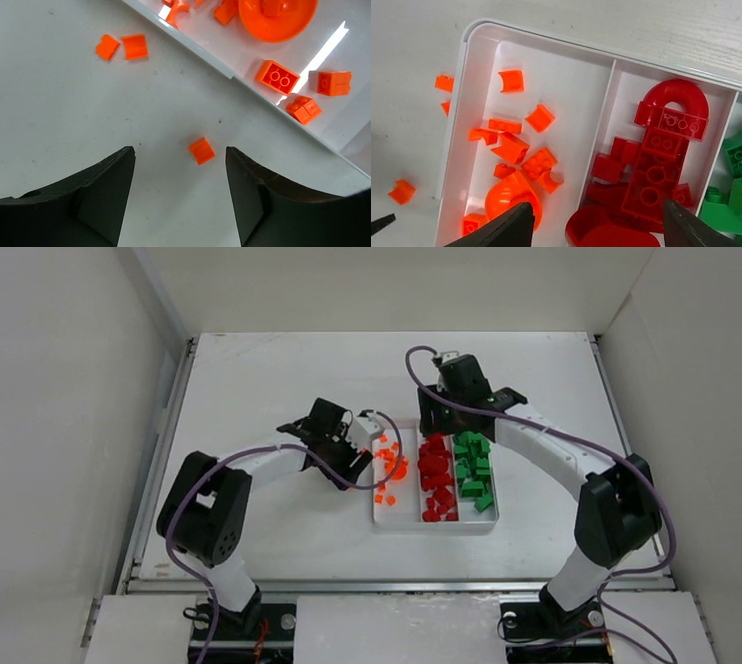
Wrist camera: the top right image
the loose orange lego at pixel (402, 190) depth from viewpoint = 30cm.
the loose orange lego at pixel (402, 190) physical width = 2cm.
